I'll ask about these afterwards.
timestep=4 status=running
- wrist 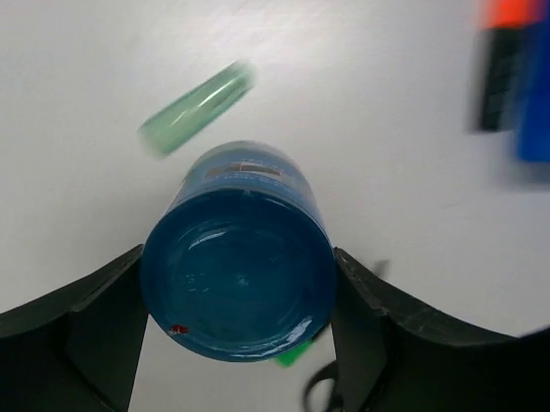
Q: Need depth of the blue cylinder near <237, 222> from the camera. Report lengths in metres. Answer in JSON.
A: {"answer_m": 0.120}
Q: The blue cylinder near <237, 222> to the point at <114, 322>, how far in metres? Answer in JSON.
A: {"answer_m": 0.045}
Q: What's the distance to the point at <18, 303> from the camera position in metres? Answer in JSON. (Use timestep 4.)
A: {"answer_m": 0.299}
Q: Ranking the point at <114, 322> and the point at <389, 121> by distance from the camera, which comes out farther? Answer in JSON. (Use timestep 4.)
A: {"answer": "point at <389, 121>"}
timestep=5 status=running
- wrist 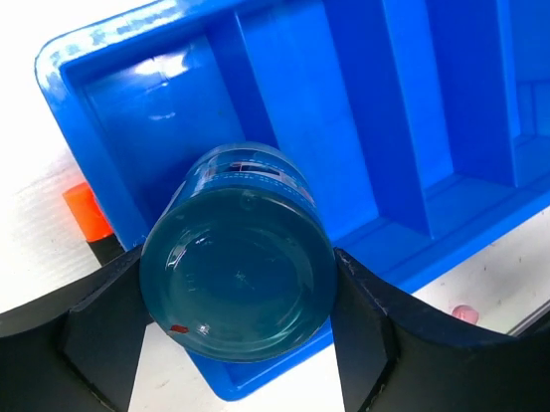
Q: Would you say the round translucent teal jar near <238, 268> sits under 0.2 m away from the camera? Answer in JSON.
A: {"answer": true}
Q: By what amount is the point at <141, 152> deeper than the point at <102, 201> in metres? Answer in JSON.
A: {"answer_m": 0.076}
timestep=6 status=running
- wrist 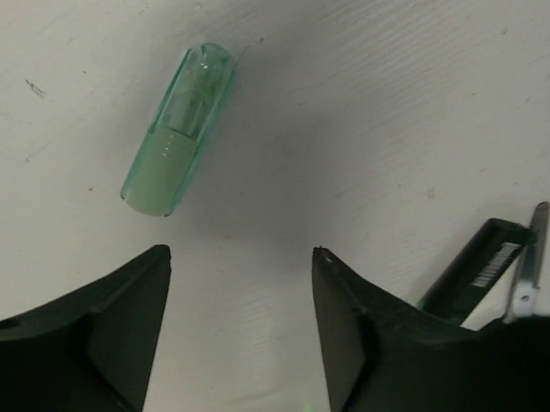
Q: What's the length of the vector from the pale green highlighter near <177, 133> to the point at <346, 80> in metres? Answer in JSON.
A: {"answer_m": 0.074}
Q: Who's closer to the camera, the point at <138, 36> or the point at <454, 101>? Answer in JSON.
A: {"answer": "point at <138, 36>"}
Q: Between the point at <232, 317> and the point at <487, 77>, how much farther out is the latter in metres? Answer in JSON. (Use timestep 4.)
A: {"answer_m": 0.169}
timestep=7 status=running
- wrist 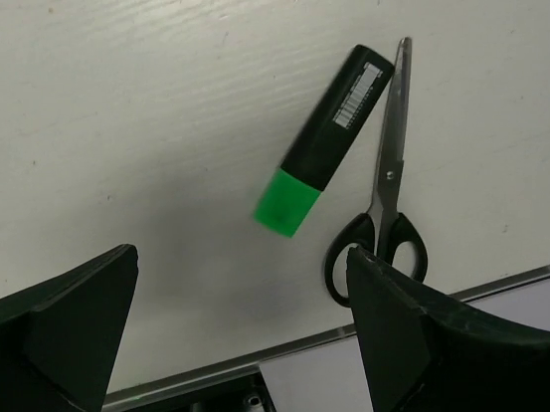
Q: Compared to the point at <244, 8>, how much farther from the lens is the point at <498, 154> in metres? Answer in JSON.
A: {"answer_m": 0.046}
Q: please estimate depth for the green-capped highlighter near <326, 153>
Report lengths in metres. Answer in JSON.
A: {"answer_m": 0.203}
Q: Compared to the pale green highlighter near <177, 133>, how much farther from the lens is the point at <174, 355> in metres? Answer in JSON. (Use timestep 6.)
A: {"answer_m": 0.117}
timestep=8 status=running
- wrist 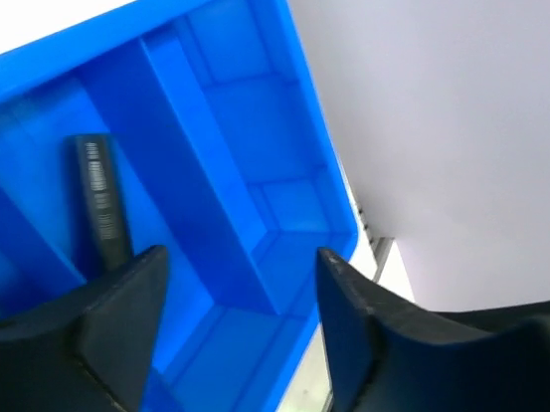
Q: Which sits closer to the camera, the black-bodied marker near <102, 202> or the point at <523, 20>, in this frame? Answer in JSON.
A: {"answer": "black-bodied marker near <102, 202>"}
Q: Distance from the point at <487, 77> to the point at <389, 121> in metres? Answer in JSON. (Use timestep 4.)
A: {"answer_m": 0.079}
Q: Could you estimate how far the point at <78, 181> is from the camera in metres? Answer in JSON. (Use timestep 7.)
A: {"answer_m": 0.206}
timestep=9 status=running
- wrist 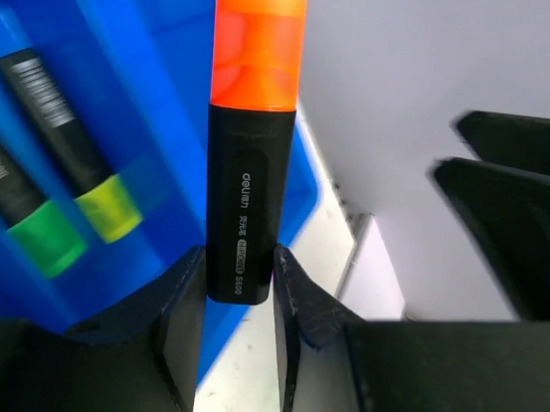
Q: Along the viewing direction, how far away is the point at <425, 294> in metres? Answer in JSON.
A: {"answer_m": 0.677}
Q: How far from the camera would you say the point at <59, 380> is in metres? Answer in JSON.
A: {"answer_m": 0.043}
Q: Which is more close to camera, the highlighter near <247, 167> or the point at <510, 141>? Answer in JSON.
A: {"answer": "highlighter near <247, 167>"}
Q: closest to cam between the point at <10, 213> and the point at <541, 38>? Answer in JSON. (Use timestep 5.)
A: {"answer": "point at <10, 213>"}
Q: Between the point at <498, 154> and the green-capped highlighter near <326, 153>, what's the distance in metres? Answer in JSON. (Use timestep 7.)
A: {"answer_m": 0.107}
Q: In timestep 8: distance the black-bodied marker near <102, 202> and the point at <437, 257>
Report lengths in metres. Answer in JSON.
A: {"answer_m": 0.528}
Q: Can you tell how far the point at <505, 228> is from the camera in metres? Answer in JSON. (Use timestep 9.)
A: {"answer_m": 0.153}
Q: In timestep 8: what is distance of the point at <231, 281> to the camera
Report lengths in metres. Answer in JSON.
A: {"answer_m": 0.254}
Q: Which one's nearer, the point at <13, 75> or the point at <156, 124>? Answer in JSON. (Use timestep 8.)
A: {"answer": "point at <13, 75>"}
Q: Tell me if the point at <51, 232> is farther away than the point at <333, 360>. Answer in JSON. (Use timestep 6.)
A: {"answer": true}
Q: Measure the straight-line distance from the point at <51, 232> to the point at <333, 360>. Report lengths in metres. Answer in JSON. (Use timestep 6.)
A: {"answer_m": 0.172}
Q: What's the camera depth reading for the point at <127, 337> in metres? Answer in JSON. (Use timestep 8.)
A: {"answer_m": 0.105}
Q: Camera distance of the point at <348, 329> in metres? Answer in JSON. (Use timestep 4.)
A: {"answer_m": 0.111}
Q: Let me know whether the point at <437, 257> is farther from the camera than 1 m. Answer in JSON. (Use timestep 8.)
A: {"answer": false}
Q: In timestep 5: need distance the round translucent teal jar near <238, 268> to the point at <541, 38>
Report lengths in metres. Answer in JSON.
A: {"answer_m": 0.331}
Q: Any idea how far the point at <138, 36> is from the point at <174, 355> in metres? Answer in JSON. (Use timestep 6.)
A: {"answer_m": 0.220}
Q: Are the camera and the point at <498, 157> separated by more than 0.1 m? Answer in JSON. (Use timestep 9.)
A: {"answer": true}
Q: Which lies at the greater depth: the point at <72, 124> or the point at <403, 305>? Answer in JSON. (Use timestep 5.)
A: {"answer": "point at <72, 124>"}
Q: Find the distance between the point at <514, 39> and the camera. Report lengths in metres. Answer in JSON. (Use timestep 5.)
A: {"answer_m": 0.334}
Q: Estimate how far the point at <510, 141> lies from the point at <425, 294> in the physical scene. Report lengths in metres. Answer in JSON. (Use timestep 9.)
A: {"answer_m": 0.528}
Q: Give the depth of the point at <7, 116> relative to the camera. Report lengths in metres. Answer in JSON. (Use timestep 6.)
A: {"answer_m": 0.166}
